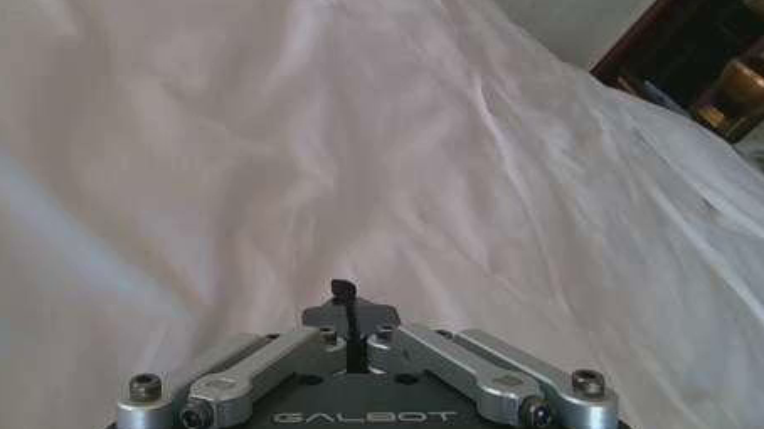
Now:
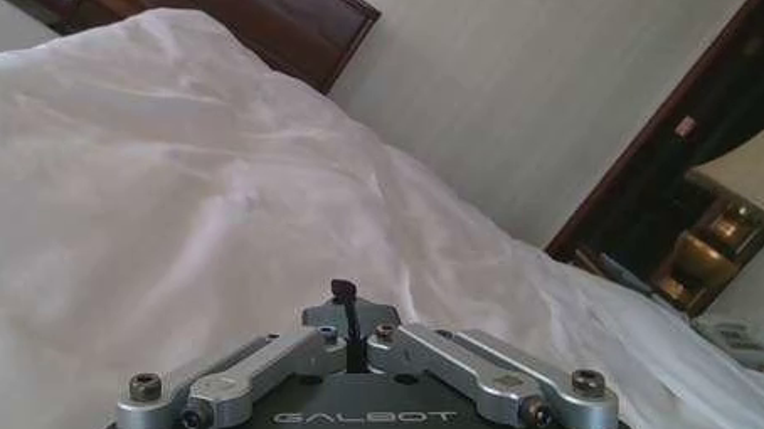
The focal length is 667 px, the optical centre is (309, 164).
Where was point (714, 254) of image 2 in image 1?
[761, 82]
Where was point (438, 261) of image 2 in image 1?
[501, 73]
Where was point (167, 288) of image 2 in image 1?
[280, 75]
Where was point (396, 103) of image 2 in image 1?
out of view
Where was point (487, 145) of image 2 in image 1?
out of view
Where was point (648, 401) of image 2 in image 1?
[691, 208]
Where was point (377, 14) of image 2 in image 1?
out of view
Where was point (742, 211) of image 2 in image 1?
out of view
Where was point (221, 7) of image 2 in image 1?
out of view
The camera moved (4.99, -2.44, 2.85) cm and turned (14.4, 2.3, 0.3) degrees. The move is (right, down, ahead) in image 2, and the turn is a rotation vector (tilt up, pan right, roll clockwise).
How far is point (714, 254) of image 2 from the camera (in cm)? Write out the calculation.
In image 1: (761, 82)
Lens distortion: small
Without the rotation = (761, 82) rotated by (-14.4, -2.3, -0.3) degrees = (723, 248)
Disparity in x = 723 - 714 = 9 px, too small to triangulate
Depth by eye ≈ 229.1 cm
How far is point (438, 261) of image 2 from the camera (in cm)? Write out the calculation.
In image 1: (501, 73)
Lens distortion: small
Without the rotation = (501, 73) rotated by (-14.4, -2.3, -0.3) degrees = (472, 241)
Disparity in x = 472 - 438 = 34 px
Pixels from centre = 472 - 309 = 163 px
Depth = (focal length × move right - pixels from centre × move ahead) / disparity = (667 × 4.99 - 163 × 2.85) / 34 = (3328.33 - 464.55) / 34 = 2863.78 / 34 = 84.2 cm
